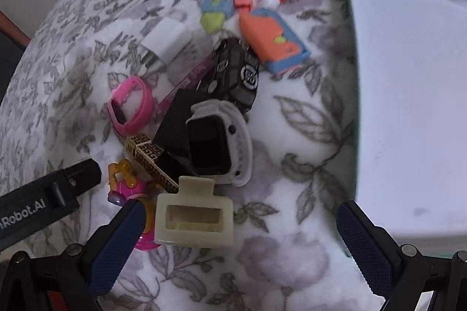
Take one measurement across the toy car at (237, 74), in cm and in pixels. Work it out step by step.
Actual size ≈ 3.7 cm
Edge pixels: (215, 65), (258, 83)
Size in the image = √((258 - 215)² + (83 - 65)²) = 47 px
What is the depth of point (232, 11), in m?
0.22
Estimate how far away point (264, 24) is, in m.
0.19
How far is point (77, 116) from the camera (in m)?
0.25
